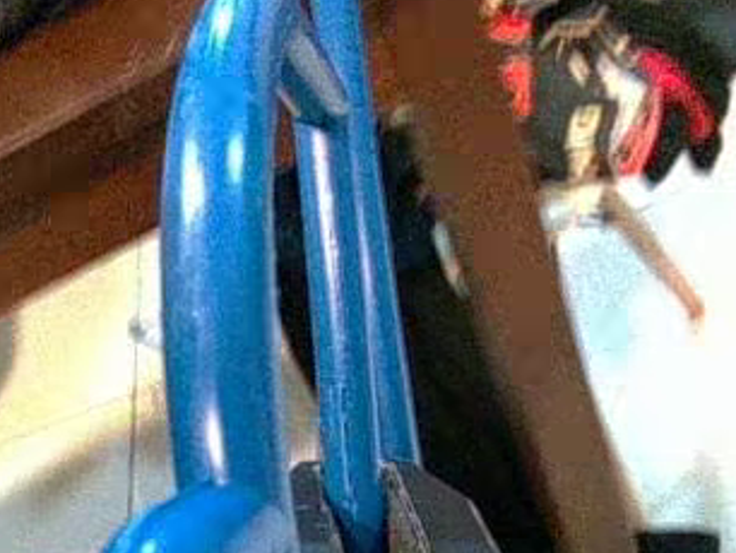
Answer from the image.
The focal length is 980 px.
Estimate how far from the lens the point at x=347, y=171 is. No need to be exact.
5 in
Depth-wise, the point at x=30, y=75 or the point at x=167, y=333: which comes first?
The point at x=167, y=333
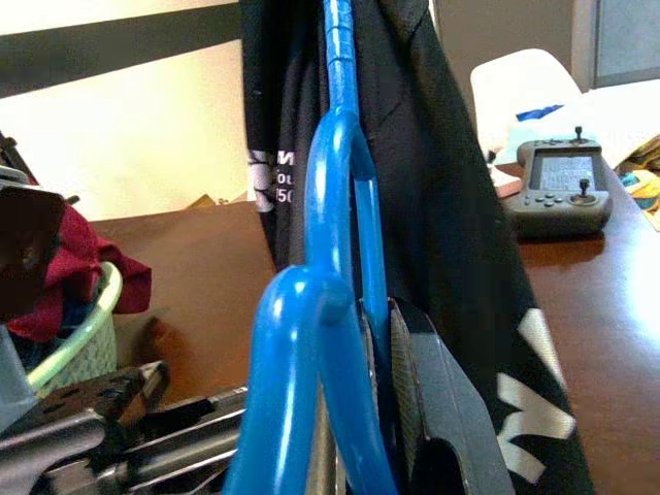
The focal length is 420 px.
Estimate how far from the lens the point at x=606, y=185 is. No need to be exact.
17 in
Depth-wise, the point at x=264, y=113 or the point at x=41, y=370: which comes first?
The point at x=264, y=113
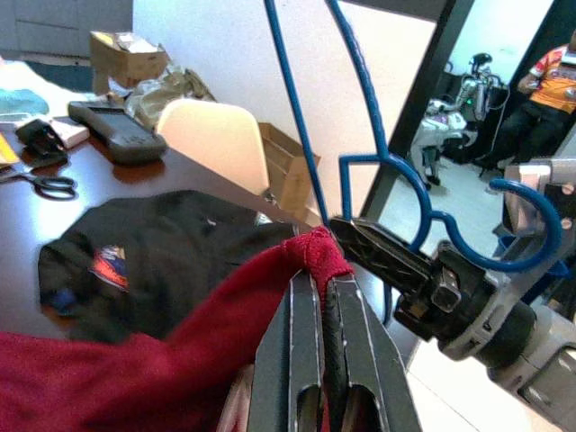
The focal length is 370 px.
Estimate how far from the lens the point at x=154, y=368 is. No need to be exact.
7 in
